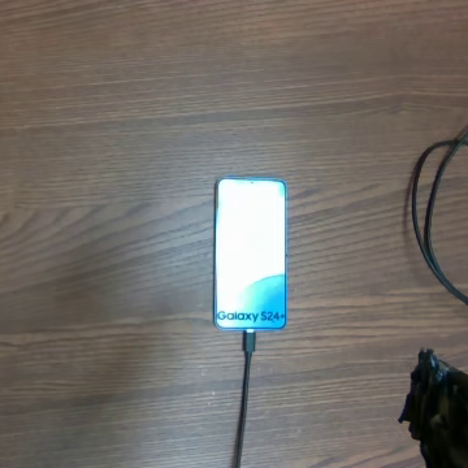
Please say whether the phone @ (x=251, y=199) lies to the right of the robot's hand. Yes
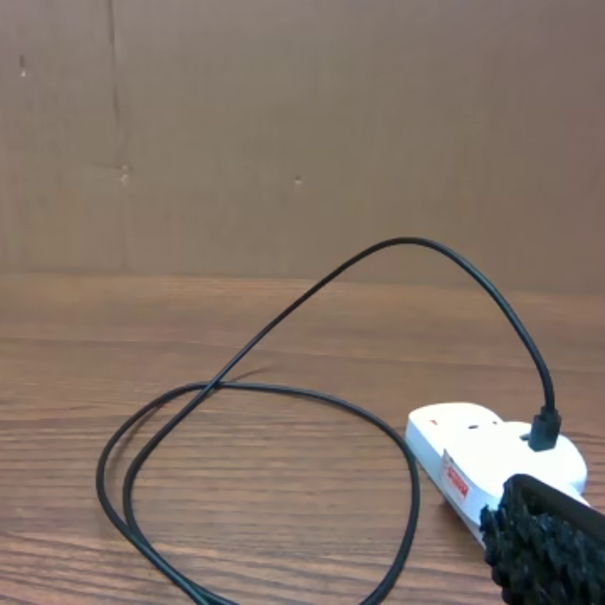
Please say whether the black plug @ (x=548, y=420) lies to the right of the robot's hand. Yes
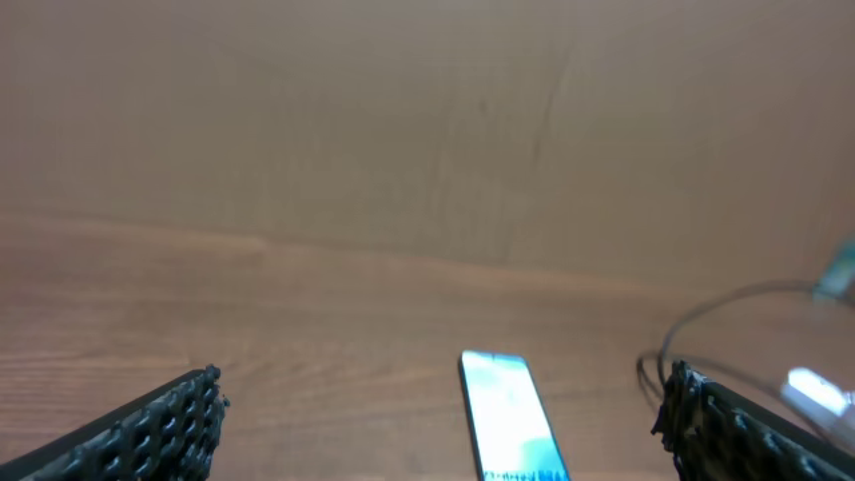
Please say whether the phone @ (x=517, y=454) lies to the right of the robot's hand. Yes
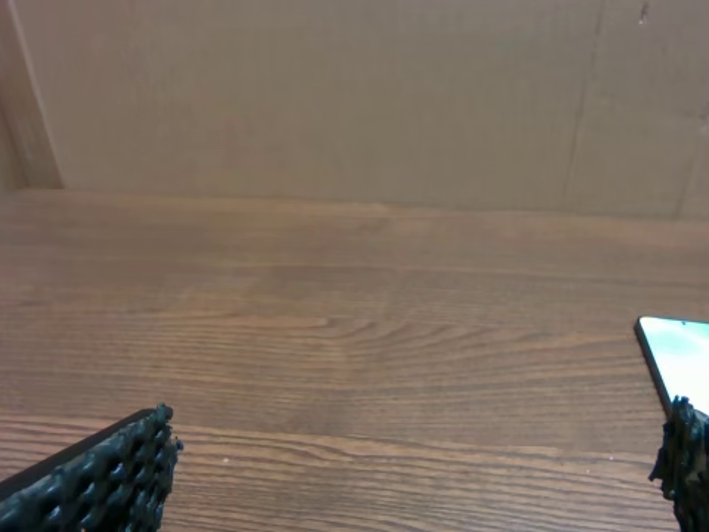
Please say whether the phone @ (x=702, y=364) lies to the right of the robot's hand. Yes
